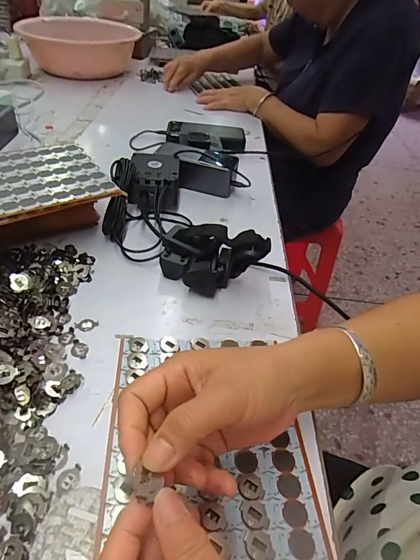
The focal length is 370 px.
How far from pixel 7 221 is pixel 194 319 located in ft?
0.712

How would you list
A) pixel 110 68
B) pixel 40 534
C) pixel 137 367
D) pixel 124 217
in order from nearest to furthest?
pixel 40 534
pixel 137 367
pixel 124 217
pixel 110 68

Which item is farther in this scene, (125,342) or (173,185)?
(173,185)

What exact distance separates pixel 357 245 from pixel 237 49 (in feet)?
3.583

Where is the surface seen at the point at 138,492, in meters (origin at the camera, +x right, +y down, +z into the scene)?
(-0.037, 0.110, 0.193)

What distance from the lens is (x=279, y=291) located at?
1.447ft

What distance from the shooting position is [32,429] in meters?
0.293

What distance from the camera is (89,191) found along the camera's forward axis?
42.1 centimetres

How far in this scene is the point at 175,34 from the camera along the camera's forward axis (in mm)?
1314

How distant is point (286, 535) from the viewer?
259 millimetres

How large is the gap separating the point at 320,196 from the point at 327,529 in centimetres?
80.7

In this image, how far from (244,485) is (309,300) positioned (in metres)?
1.214

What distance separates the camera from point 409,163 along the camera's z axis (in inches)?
96.39

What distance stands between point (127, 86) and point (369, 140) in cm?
65.6

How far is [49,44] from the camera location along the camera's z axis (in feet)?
3.087

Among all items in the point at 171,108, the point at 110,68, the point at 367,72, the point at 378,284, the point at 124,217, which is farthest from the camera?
the point at 378,284

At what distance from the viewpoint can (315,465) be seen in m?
0.296

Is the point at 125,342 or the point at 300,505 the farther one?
the point at 125,342

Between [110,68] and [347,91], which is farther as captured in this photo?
[110,68]

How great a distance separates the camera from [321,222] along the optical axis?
1.055 m

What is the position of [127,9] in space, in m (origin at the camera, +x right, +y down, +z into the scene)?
(-0.335, -1.097, 1.459)

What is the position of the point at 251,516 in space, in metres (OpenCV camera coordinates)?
(0.029, 0.166, 0.263)

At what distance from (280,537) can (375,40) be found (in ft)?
2.562
